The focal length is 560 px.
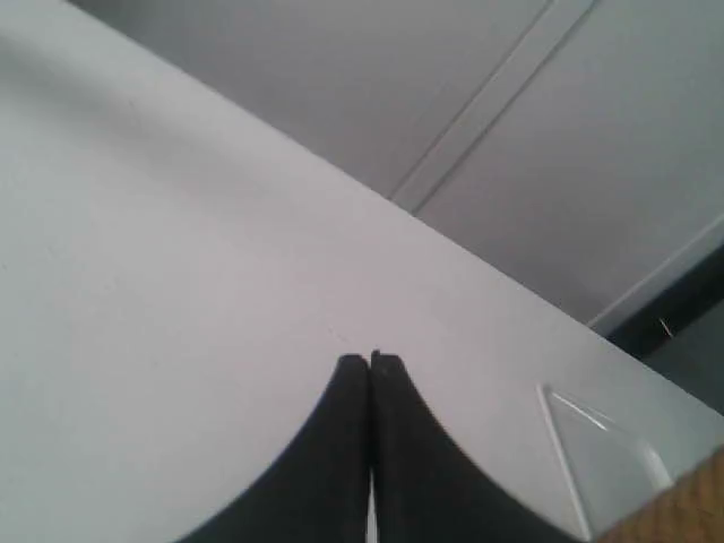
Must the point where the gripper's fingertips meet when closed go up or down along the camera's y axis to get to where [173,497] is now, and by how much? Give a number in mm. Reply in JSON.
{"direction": "down", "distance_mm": 78}

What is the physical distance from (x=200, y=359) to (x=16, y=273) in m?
0.103

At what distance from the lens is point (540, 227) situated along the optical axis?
929mm

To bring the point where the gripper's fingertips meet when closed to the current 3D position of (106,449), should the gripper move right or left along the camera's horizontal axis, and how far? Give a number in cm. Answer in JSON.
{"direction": "left", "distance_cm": 11.3}

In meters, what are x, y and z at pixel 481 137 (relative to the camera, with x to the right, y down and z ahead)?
(0.184, -0.164, 0.842)

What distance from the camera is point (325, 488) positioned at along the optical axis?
2.78 inches

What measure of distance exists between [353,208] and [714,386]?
1050 mm

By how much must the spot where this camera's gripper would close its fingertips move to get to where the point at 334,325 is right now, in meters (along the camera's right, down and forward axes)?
(-0.021, 0.029, 0.307)

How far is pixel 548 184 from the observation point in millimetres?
889

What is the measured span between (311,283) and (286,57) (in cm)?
42.9

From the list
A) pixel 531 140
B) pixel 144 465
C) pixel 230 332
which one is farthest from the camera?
pixel 531 140

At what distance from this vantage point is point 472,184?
885mm

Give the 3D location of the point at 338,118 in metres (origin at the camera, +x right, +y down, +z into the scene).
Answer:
(-0.030, -0.186, 0.808)

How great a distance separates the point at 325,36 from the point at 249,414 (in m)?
0.579

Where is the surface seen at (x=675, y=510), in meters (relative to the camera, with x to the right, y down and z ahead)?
(0.148, 0.123, 0.262)

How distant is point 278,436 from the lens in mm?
314

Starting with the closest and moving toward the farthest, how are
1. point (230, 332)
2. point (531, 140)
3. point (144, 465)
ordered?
point (144, 465) < point (230, 332) < point (531, 140)

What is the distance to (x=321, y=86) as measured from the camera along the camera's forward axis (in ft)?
2.573

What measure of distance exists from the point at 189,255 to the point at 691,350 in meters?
1.162

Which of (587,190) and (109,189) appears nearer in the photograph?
(109,189)

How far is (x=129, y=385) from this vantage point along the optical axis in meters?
0.280

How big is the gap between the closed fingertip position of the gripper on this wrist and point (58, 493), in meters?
0.172

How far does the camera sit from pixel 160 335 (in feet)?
1.040

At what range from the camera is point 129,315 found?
31.4cm

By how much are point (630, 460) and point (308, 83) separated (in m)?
0.605

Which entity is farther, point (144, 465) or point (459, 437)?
point (459, 437)
